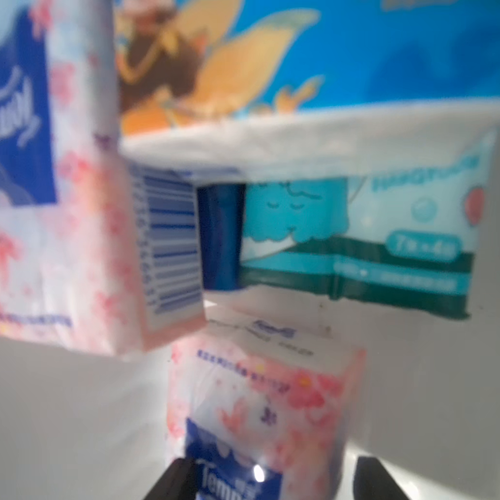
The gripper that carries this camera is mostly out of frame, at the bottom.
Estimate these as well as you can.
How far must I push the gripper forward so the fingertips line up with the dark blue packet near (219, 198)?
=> roughly 13 millimeters
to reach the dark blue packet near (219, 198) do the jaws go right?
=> no
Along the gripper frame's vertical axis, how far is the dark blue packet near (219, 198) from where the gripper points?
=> 72 millimeters up
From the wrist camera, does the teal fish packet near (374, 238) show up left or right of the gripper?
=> right
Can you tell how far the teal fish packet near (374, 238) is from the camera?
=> roughly 67 millimeters
